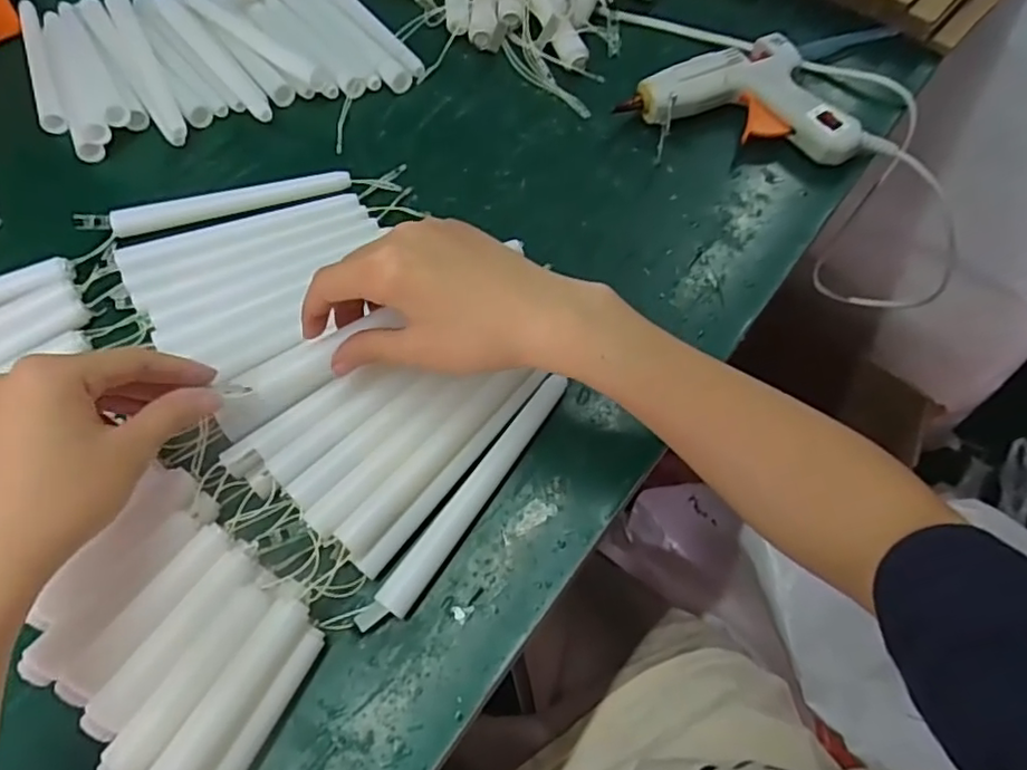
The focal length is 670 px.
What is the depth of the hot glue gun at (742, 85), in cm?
44.0
